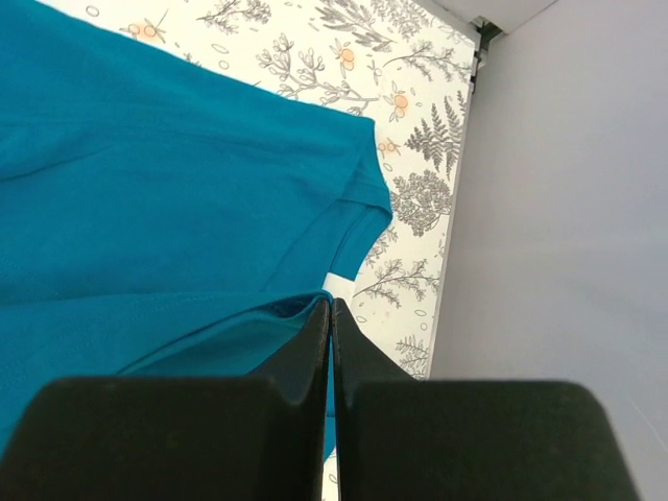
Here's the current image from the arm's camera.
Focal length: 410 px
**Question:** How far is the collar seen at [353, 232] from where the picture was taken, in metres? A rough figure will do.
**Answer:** Around 0.31 m.

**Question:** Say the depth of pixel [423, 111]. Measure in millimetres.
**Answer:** It's 355 mm away.

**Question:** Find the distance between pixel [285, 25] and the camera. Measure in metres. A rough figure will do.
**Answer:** About 0.30 m.

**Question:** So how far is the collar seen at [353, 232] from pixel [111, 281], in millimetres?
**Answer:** Looks like 162 mm.

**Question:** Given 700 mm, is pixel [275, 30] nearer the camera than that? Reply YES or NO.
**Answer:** YES

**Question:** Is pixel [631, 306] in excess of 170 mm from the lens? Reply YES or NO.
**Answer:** YES

